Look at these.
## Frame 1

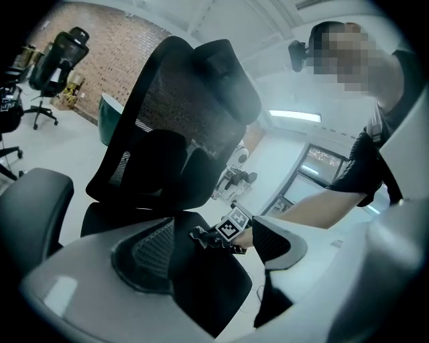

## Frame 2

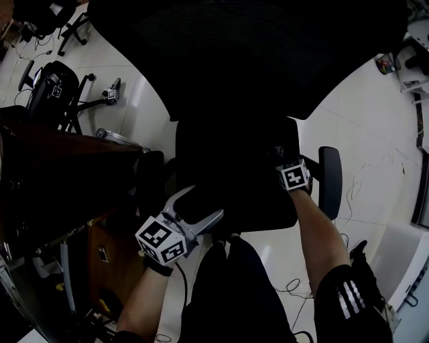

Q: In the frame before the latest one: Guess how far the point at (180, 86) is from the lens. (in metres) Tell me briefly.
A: The point at (180, 86) sits about 0.24 meters away.
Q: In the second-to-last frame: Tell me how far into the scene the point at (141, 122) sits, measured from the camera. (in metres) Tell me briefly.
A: Approximately 0.21 meters.
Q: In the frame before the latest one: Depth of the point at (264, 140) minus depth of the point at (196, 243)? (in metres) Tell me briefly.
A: By about 2.71 meters.
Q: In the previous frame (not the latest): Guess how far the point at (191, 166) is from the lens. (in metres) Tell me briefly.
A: Close to 0.38 meters.
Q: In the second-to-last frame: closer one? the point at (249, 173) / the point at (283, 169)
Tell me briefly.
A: I'd say the point at (283, 169).
